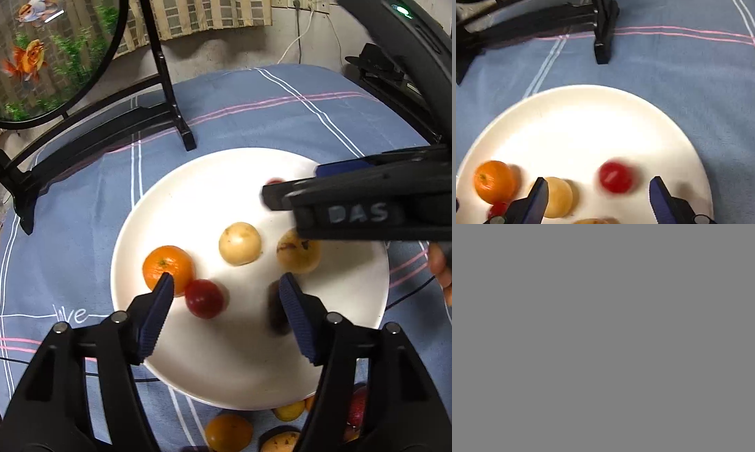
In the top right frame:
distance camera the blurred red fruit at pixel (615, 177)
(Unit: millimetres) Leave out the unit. 156
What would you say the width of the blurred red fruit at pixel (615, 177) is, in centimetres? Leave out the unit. 2.8
